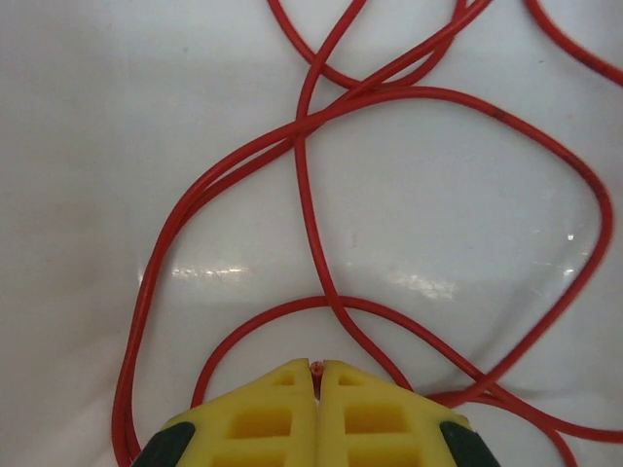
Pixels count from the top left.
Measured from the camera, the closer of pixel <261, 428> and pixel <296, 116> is pixel <261, 428>.
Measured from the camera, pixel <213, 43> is 106 millimetres away.
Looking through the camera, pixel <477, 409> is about 117 millimetres away.
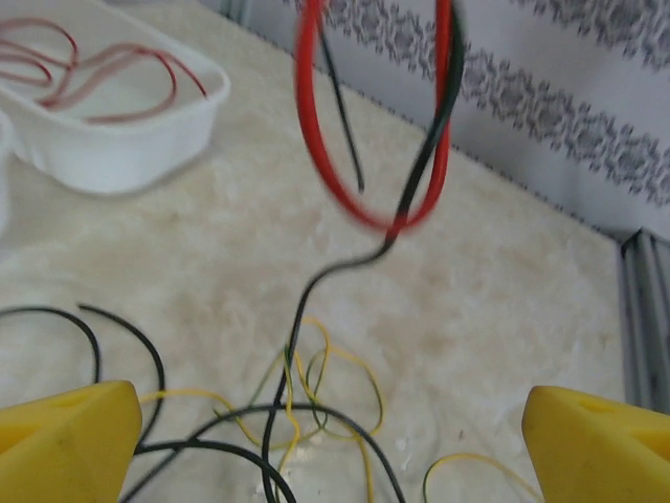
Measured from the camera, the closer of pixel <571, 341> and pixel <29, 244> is pixel <29, 244>.
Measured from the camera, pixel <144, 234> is 283 millimetres away.
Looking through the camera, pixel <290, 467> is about 207 millimetres away.
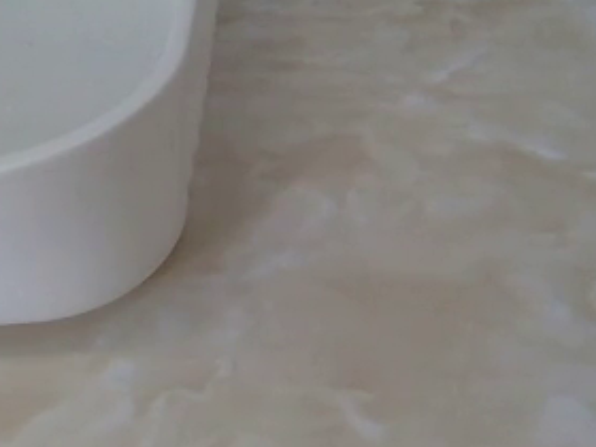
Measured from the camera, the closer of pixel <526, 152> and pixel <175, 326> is pixel <175, 326>.
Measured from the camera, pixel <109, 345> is 225 millimetres away.
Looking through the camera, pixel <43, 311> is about 215 millimetres away.
